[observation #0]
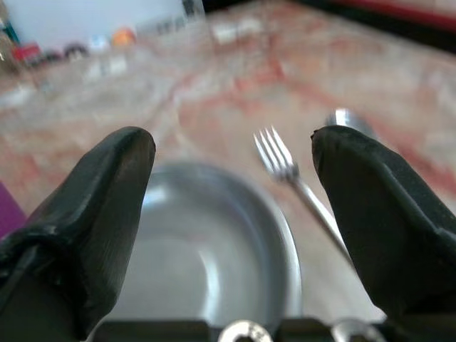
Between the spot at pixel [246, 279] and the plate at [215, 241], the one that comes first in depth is the spot at pixel [246, 279].
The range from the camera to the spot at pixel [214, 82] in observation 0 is 382 millimetres.
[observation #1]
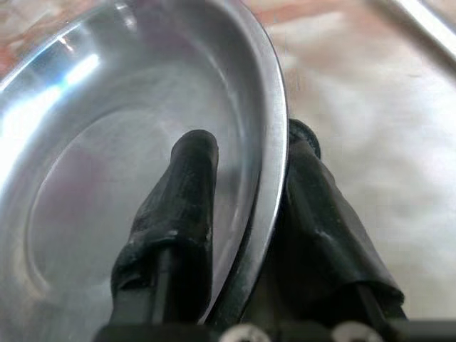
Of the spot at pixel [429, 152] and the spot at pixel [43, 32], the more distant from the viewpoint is the spot at pixel [43, 32].
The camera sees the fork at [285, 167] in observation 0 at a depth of 216 millimetres.
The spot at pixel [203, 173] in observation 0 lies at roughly 192 millimetres from the camera.
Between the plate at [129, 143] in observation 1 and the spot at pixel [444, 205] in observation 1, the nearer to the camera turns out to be the spot at pixel [444, 205] in observation 1.
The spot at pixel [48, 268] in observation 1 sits 126 millimetres from the camera.
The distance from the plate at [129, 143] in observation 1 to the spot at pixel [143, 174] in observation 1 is 25 millimetres.
